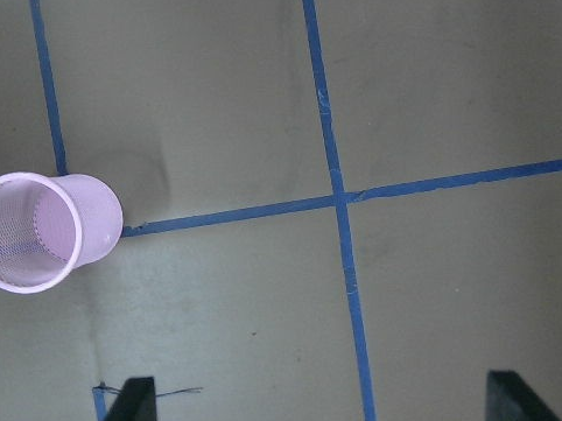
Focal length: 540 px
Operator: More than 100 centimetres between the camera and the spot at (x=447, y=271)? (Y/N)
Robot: N
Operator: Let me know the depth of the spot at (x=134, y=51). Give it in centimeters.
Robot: 47.9 centimetres
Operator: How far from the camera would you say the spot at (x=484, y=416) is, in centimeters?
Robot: 49.3 centimetres
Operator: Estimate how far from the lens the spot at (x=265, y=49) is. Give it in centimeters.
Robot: 47.3 centimetres
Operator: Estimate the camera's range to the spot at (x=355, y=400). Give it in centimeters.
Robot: 49.8 centimetres
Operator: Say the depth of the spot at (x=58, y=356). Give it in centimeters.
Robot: 51.0 centimetres
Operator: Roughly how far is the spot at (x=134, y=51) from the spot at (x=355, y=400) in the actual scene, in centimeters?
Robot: 37.1 centimetres
